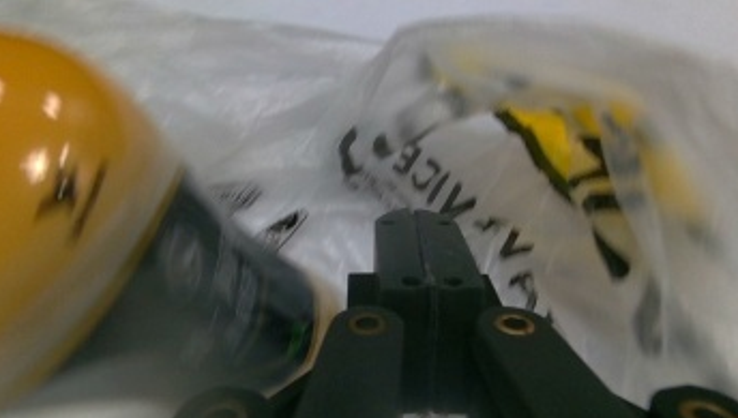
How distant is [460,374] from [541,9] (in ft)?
0.67

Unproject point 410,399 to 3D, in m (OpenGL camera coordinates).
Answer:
(0.007, -0.032, -0.078)

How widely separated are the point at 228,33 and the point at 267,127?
7.6 centimetres

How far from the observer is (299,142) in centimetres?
22.2

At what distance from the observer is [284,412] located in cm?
5.9

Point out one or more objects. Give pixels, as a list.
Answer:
- bottle (22,198)

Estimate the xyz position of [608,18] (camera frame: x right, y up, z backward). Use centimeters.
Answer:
(11.0, 8.8, -21.5)

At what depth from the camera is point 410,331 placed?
0.08 m

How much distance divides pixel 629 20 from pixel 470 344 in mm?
199

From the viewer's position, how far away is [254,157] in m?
0.22

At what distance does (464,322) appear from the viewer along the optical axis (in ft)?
0.26

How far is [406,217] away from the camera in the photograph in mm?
118

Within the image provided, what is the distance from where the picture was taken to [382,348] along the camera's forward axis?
2.57 inches

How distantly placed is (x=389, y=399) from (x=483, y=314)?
2.4cm

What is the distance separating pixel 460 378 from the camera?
0.256ft
